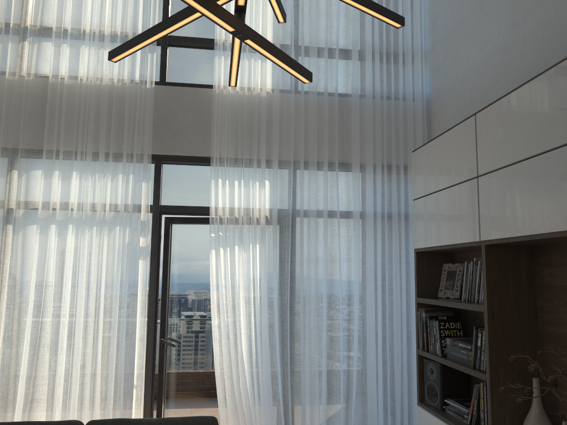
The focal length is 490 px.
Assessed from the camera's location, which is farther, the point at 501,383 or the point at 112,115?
the point at 112,115

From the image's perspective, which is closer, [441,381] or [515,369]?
[515,369]

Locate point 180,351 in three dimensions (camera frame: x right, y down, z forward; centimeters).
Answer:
(-91, 122, 431)

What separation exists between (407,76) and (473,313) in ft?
7.11

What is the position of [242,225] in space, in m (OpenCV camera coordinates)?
(-0.35, 0.11, 4.16)

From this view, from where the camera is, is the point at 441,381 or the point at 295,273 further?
the point at 295,273

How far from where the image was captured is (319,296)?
409 cm

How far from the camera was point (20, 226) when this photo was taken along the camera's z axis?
3849mm

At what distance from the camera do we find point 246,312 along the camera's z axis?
3882 mm

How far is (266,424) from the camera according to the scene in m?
3.77

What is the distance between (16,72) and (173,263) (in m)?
2.02

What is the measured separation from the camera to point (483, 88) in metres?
3.57

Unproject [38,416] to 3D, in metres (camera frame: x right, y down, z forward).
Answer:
(-1.88, 1.57, 3.77)

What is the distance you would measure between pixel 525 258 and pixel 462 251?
2.66 ft

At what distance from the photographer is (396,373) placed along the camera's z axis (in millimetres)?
4096

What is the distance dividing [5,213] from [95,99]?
3.75ft

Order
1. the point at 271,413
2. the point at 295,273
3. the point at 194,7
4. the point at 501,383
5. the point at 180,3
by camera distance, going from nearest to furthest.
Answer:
the point at 194,7, the point at 501,383, the point at 271,413, the point at 295,273, the point at 180,3

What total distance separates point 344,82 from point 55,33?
2.49 meters

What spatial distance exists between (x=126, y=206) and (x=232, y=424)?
186 cm

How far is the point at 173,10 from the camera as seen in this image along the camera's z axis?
4.51 meters

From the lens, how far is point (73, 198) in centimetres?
403

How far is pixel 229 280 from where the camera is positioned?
4.02 metres

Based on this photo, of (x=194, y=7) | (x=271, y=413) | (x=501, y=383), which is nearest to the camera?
(x=194, y=7)
